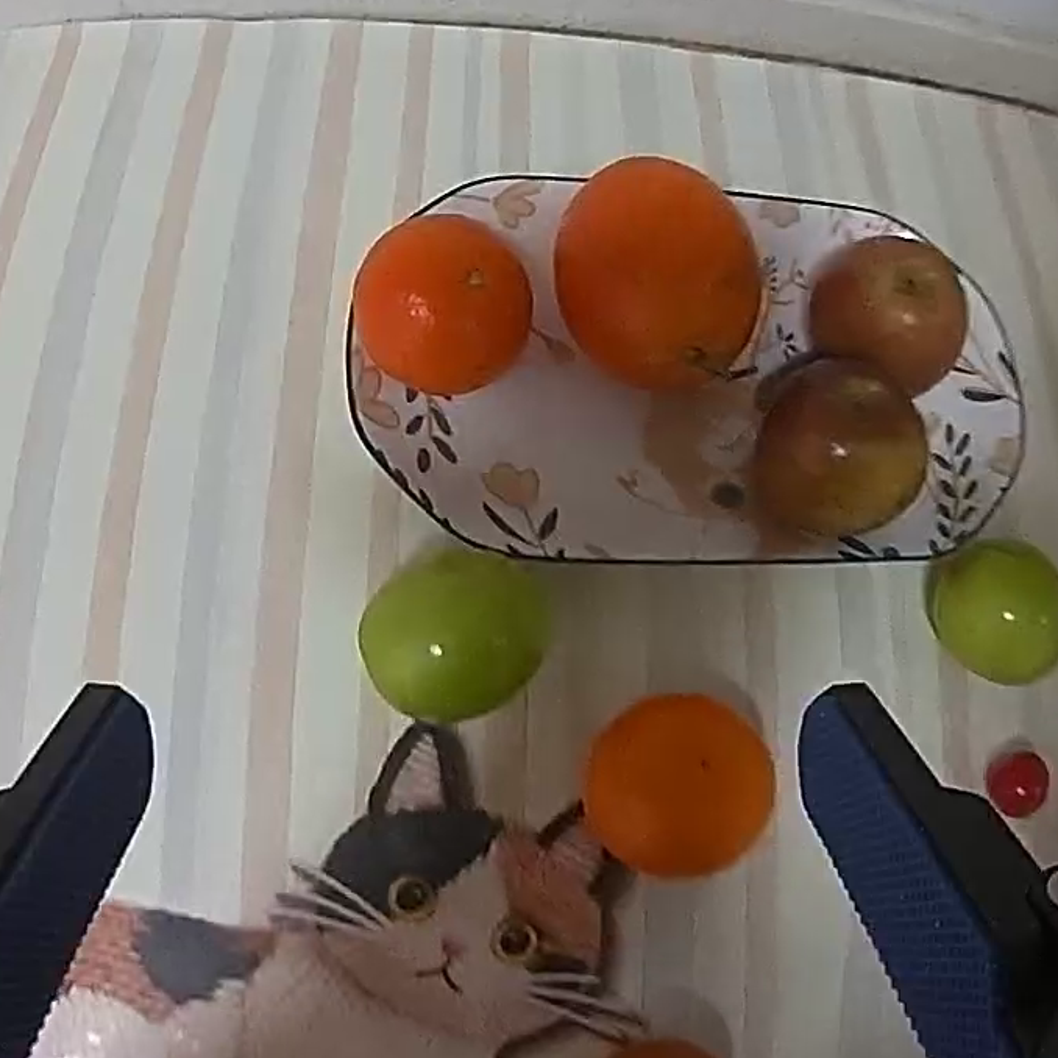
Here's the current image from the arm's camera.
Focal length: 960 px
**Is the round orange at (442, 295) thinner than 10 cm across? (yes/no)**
yes

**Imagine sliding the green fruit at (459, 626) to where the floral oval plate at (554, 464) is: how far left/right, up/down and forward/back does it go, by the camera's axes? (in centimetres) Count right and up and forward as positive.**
[+3.4, +4.7, +6.8]

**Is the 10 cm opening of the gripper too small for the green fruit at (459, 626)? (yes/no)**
no

